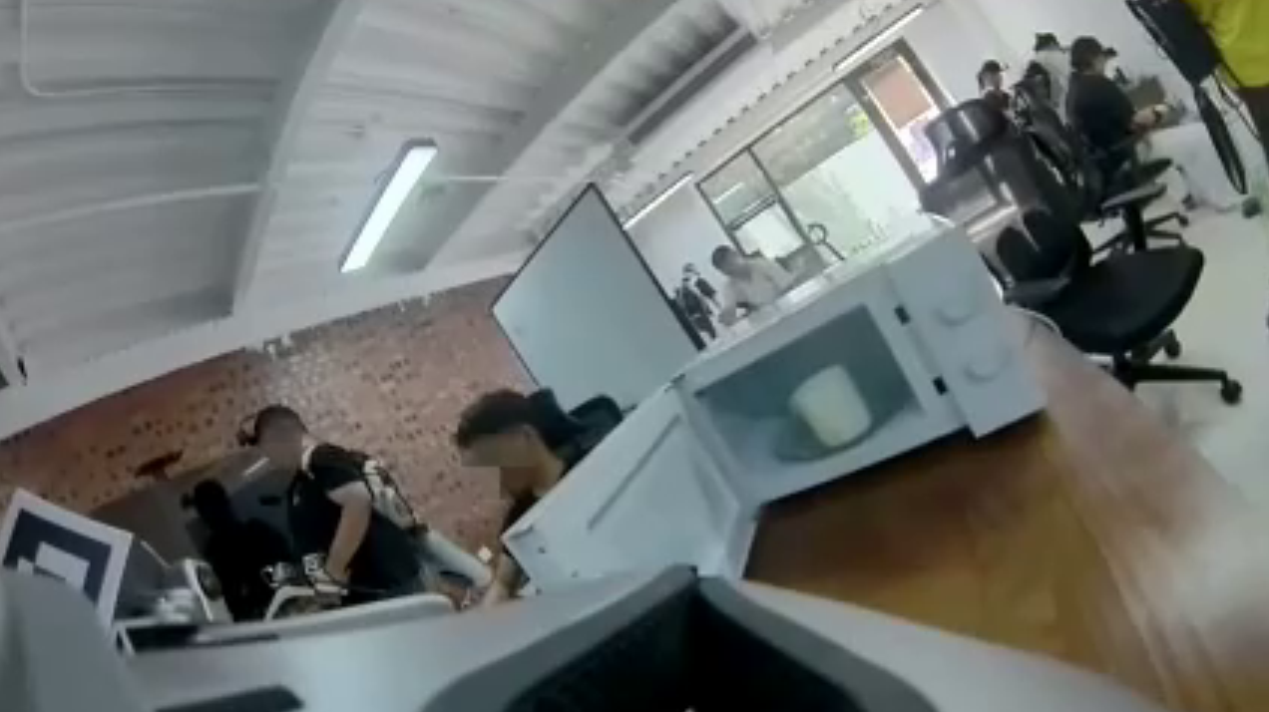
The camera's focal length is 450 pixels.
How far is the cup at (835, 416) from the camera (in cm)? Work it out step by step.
True size ~ 10.7 cm
Endpoints: (811, 378), (852, 441)
Apparent size = sqrt((852 - 811)**2 + (441 - 378)**2) = 75 px
Distance = focal length * true size / apparent size = 450 * 10.7 / 75 = 64.2 cm
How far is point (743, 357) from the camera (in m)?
0.61
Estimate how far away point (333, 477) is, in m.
1.17
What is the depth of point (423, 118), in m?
2.43
